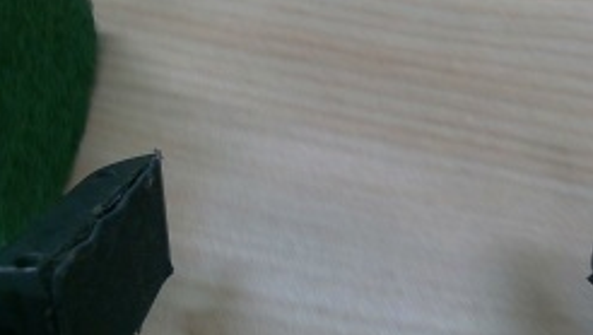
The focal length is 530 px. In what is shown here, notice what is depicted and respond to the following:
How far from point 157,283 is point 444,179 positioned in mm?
68

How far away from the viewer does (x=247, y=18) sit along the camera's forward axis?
152 mm

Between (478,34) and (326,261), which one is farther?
(478,34)

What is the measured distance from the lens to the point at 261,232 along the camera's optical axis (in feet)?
0.41

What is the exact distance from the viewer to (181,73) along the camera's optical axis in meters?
0.15

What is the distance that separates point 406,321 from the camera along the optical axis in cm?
11.1

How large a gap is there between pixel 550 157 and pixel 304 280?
66mm

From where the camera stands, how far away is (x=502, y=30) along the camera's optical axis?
14.1cm

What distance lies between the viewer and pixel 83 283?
0.07 m

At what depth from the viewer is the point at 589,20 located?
0.458 ft

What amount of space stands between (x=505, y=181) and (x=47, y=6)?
111 mm

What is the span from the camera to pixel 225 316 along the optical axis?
0.380ft

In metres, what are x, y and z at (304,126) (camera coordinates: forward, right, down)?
(0.134, 0.002, -0.011)

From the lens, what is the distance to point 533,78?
0.438ft

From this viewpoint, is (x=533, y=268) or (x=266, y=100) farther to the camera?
(x=266, y=100)

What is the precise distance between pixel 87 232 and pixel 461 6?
120 millimetres

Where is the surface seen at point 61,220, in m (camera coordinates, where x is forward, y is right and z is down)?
(0.072, -0.031, 0.007)

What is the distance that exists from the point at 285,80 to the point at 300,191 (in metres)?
0.03

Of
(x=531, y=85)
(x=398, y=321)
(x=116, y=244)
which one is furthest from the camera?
(x=531, y=85)

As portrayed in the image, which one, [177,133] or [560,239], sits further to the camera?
[177,133]

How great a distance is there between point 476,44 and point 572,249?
0.06 m

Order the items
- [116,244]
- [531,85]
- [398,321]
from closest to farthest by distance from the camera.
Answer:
[116,244] → [398,321] → [531,85]

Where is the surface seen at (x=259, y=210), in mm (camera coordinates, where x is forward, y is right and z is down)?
(126, -9, 10)
